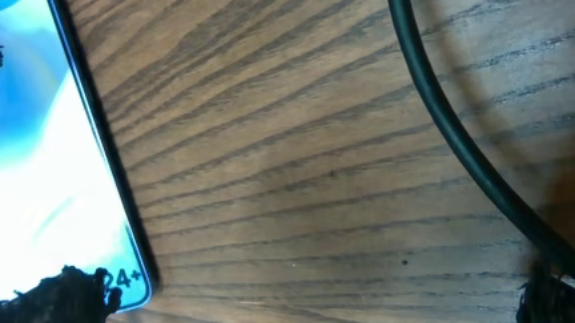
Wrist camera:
Can you tell me the distance from the gripper's fingers to the phone near (x=36, y=192)?
A: 28.0 centimetres
B: 14.5 centimetres
C: 53.8 centimetres
D: 7.5 centimetres
B
